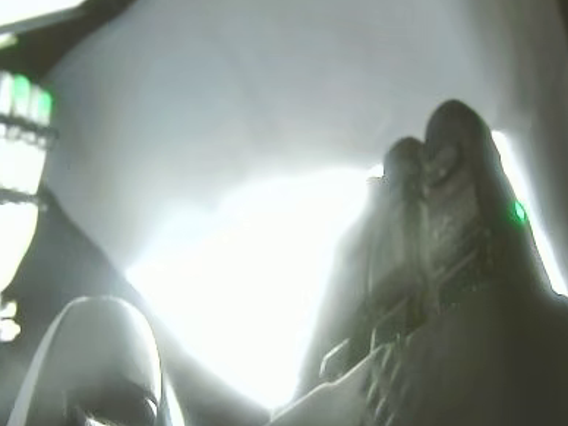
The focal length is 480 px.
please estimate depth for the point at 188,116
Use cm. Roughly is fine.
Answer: 38 centimetres
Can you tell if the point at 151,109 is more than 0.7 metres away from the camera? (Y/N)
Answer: N
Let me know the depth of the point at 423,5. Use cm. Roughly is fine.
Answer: 29 centimetres
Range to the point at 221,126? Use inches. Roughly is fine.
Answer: 15 inches
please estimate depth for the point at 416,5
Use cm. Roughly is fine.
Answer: 29 centimetres
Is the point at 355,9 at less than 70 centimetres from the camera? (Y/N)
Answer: Y
